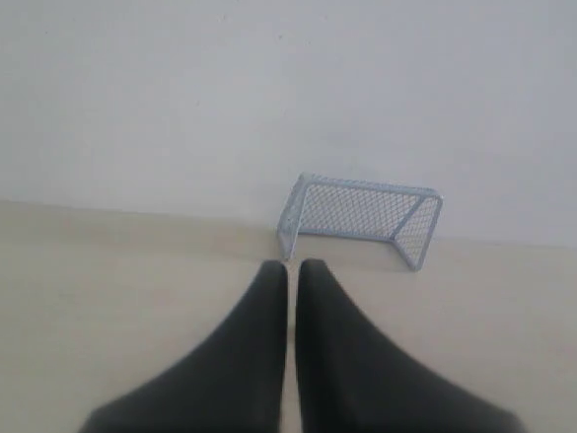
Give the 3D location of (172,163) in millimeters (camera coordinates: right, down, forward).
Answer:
(-162, -74, 676)

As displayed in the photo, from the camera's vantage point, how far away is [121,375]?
431mm

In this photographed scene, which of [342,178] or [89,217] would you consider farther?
[342,178]

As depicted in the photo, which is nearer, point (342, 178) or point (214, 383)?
point (214, 383)

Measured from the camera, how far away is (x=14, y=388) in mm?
399

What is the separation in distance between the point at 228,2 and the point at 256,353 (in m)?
0.589

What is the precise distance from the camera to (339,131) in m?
0.696

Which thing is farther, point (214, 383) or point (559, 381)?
point (559, 381)

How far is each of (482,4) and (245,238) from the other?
45.6cm

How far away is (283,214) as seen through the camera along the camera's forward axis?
716 millimetres

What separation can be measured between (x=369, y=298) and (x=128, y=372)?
30.1 centimetres

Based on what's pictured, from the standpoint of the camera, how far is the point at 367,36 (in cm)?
63.4

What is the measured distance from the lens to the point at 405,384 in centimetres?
6.6

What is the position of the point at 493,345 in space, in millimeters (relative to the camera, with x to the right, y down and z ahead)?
(237, 149, 573)

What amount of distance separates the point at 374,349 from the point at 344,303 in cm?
1.8

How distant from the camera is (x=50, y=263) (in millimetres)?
557

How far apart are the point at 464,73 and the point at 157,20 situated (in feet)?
1.389

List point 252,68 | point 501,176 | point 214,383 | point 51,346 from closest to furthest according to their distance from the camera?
point 214,383 < point 51,346 < point 252,68 < point 501,176

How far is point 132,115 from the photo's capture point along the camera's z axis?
63.4 cm

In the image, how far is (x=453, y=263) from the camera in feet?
2.455

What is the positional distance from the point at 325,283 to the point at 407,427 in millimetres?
50

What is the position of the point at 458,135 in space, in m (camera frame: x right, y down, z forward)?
(0.258, -0.123, 0.733)

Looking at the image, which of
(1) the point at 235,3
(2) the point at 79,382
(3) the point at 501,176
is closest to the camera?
(2) the point at 79,382
